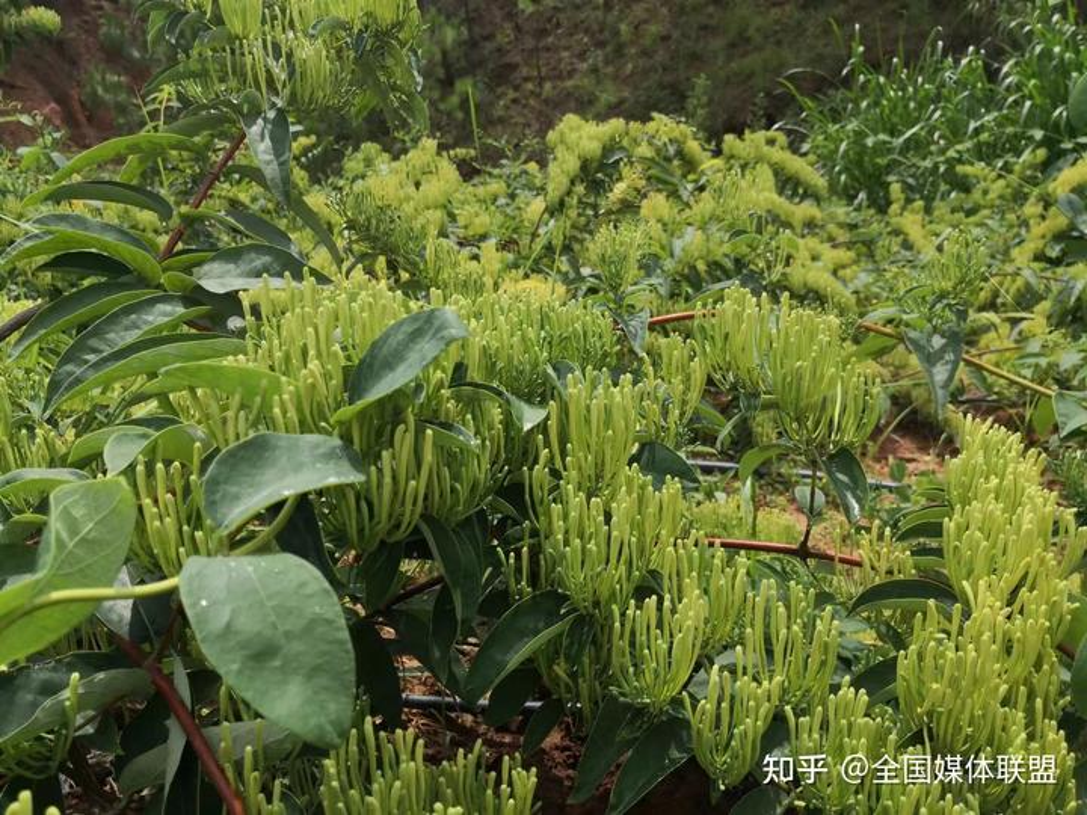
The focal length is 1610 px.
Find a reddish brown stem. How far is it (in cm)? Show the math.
Pixel: (784, 550)
Edge pixels: (707, 539), (862, 562)
Size in the image = sqrt((862 - 707)^2 + (562 - 539)^2) = 157 px
True size: about 8.1 cm
Depth = focal length * true size / size in the image = 1610 * 8.1 / 157 = 83.1 cm
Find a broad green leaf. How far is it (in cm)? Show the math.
Pixel: (145, 361)
Edge pixels: (46, 405), (243, 341)
Size in the image = sqrt((243 - 46)^2 + (405 - 341)^2) = 207 px
True size: about 8.9 cm
Depth = focal length * true size / size in the image = 1610 * 8.9 / 207 = 69.2 cm
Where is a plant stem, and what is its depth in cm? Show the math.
Pixel: (891, 335)
Edge pixels: (652, 317), (1054, 393)
Size in the image = sqrt((1054 - 652)^2 + (393 - 317)^2) = 409 px
True size: about 26.5 cm
Depth = focal length * true size / size in the image = 1610 * 26.5 / 409 = 104.3 cm
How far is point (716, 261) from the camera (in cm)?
132.5
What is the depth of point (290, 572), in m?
0.58
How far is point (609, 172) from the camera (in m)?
1.41
